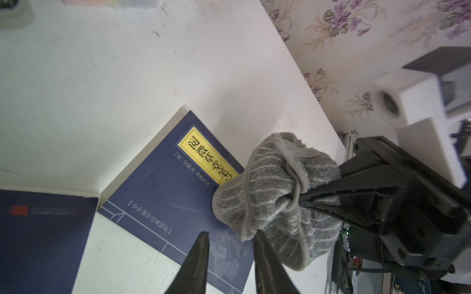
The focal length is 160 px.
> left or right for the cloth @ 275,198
Right.
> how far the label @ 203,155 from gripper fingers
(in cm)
~13.1 cm.
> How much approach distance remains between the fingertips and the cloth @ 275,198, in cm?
~5.1 cm.
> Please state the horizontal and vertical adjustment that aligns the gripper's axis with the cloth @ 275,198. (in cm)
Right 3.8 cm and down 2.1 cm.
